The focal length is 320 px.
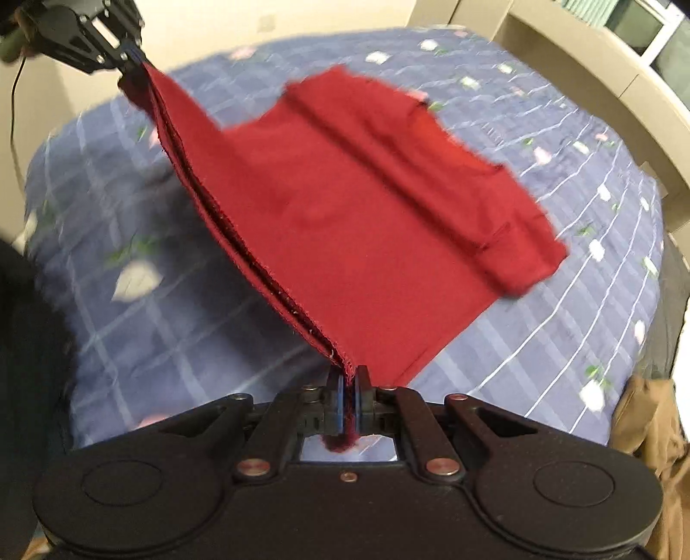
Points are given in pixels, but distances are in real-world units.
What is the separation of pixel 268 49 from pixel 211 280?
532mm

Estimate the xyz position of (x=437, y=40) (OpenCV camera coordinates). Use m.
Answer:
(0.258, -0.752, 0.695)

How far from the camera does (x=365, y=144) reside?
0.41 m

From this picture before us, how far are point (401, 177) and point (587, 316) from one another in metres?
0.34

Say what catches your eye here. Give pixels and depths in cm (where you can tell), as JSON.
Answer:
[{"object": "red shirt", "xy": [367, 215], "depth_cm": 36.8}, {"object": "bed", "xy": [560, 301], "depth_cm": 38.5}, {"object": "window", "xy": [647, 26]}]

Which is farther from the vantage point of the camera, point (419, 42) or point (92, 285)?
point (419, 42)

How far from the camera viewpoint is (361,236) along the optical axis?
0.35 m

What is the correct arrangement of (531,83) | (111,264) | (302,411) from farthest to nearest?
(531,83), (111,264), (302,411)

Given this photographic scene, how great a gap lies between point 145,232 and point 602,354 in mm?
633

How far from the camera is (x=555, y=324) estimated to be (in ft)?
1.21

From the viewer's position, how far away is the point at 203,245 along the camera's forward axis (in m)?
0.32

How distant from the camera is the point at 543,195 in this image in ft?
1.55

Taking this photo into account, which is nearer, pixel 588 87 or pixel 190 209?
pixel 190 209

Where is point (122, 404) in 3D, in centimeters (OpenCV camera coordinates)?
(-21.2, 10.1, 23.4)

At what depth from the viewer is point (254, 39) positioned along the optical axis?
1040 millimetres

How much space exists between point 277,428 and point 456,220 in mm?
360

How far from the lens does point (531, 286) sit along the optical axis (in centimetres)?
35.9

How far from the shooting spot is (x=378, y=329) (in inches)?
12.24
